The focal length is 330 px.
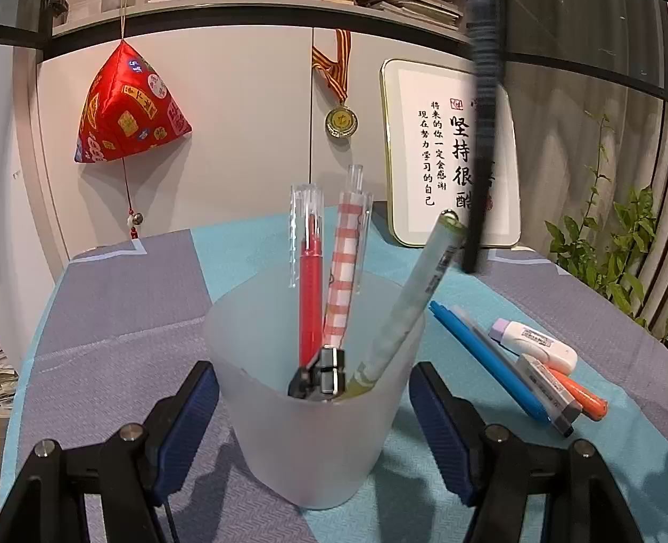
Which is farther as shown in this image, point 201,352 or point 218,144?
point 218,144

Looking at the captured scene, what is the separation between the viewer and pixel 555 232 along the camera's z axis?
59.1 cm

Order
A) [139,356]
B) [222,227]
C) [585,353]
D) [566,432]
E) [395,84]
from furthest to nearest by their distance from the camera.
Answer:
[222,227], [395,84], [585,353], [139,356], [566,432]

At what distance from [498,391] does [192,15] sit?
0.678 m

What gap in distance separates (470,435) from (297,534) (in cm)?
10.0

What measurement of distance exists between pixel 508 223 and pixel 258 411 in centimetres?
40.5

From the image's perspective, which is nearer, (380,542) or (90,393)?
(380,542)

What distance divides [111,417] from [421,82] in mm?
456

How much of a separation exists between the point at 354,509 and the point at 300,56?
645 millimetres

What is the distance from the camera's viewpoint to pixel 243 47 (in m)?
0.460

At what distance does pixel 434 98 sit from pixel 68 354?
0.468 metres

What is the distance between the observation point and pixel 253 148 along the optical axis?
0.564 meters

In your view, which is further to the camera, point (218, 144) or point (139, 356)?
point (218, 144)

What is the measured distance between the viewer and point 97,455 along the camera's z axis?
0.190 ft

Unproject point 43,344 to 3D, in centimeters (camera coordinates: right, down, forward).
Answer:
(-24.3, 5.9, 18.8)

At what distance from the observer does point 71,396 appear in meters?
0.155

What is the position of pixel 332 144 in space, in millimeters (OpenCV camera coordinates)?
(-1, -257, 628)

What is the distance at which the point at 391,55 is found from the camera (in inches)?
22.64

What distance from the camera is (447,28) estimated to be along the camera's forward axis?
693 mm

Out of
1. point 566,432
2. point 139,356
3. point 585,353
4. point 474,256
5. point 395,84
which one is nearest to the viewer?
point 474,256

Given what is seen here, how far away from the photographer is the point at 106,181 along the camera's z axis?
466 millimetres

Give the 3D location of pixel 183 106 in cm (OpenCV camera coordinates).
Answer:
(-25.4, -28.7, 46.8)

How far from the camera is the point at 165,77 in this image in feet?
1.392
